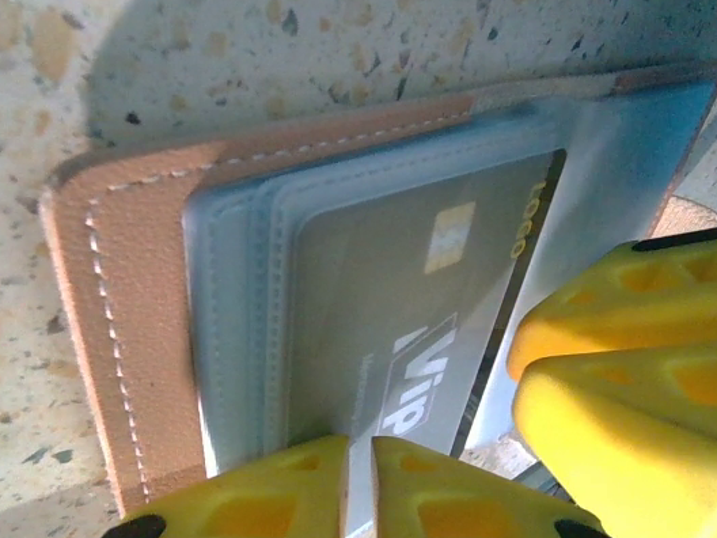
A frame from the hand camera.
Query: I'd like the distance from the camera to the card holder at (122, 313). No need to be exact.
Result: About 6 cm
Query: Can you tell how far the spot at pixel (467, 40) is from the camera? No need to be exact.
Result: About 8 cm
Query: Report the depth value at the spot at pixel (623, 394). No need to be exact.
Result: About 8 cm
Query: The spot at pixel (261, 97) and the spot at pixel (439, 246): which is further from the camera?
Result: The spot at pixel (439, 246)
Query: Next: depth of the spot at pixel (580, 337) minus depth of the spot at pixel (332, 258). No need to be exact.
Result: About 3 cm
